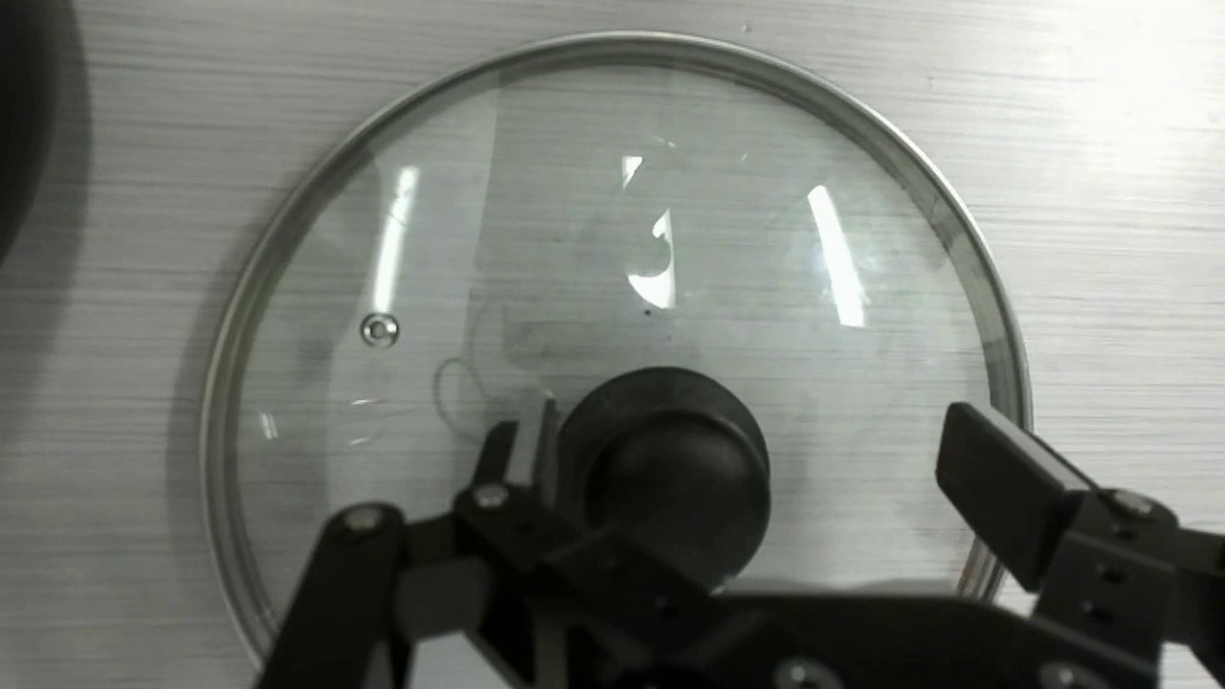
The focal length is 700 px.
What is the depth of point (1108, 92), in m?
0.228
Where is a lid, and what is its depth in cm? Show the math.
Position in the image: (627, 204)
Edges: (214, 360), (1004, 298)
Size in pixels = √((1004 - 214)² + (360 - 298)²) = 792 px
Actual size ≈ 24.1 cm
Depth = focal length × actual size / size in pixels = 700 × 24.1 / 792 = 21.3 cm
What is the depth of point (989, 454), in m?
0.141
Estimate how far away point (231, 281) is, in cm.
20.3
